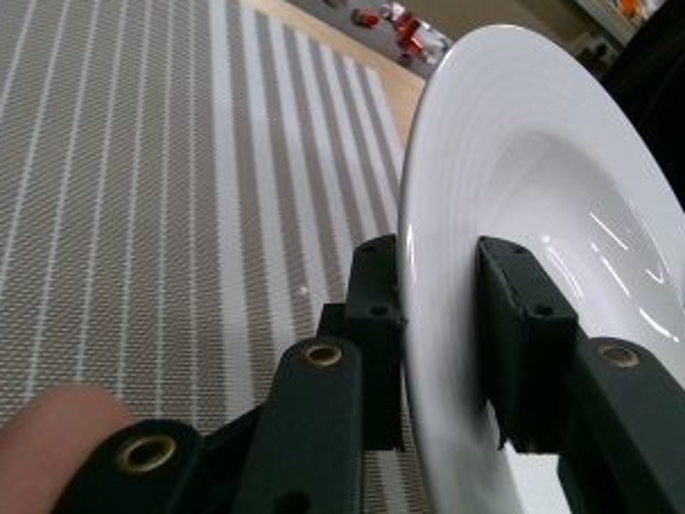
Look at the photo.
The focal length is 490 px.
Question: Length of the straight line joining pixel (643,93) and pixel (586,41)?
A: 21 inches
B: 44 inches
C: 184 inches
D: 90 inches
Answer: A: 21 inches

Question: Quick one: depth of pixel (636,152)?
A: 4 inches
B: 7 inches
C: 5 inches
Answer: B: 7 inches

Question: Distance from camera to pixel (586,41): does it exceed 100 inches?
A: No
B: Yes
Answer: A: No

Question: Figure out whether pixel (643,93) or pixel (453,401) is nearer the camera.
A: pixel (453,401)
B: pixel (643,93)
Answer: A: pixel (453,401)

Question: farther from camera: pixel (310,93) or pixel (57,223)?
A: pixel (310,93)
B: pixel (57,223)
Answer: A: pixel (310,93)

